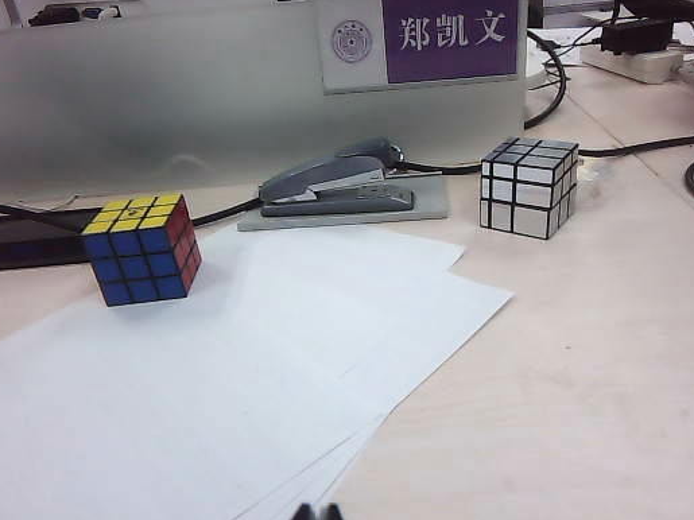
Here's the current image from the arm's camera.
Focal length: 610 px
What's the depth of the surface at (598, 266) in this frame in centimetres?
It's about 41.8 centimetres away.
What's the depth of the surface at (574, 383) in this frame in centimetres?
It's about 32.0 centimetres away.
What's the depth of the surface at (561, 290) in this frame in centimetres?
It's about 39.7 centimetres away.
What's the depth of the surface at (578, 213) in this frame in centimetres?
It's about 48.9 centimetres away.
